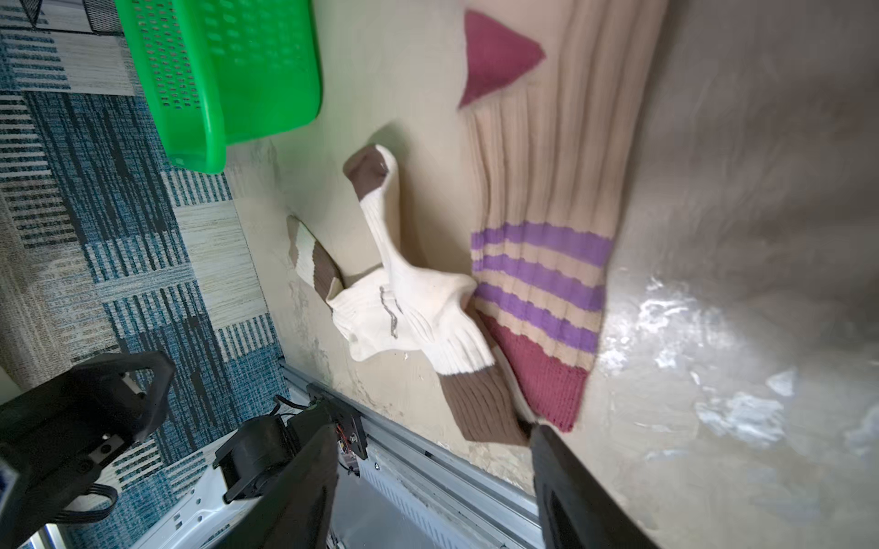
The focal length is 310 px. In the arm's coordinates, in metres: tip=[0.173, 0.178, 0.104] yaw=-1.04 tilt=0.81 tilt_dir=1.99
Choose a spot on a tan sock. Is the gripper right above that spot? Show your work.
Tan sock: at (547, 166)
Where the gripper would land: (571, 330)
Gap right in the picture ≈ -0.023 m
Gap up in the picture ≈ 0.071 m
Picture right, in the arm's axes = (cos(yaw), sin(yaw)) = (cos(-1.04), sin(-1.04)) = (0.506, -0.862)
Picture up, in the arm's axes = (-sin(yaw), cos(yaw)) = (0.862, 0.506)
Move = gap right × picture right + gap up × picture up = -0.023 × (0.506, -0.862) + 0.071 × (0.862, 0.506) = (0.050, 0.056) m
Target = tip + move = (0.173, 0.178) + (0.050, 0.056) = (0.223, 0.234) m
Distance to move = √(0.050² + 0.056²) = 0.075 m
Lined up (within 0.02 m)? 0.075 ≥ 0.02, so no
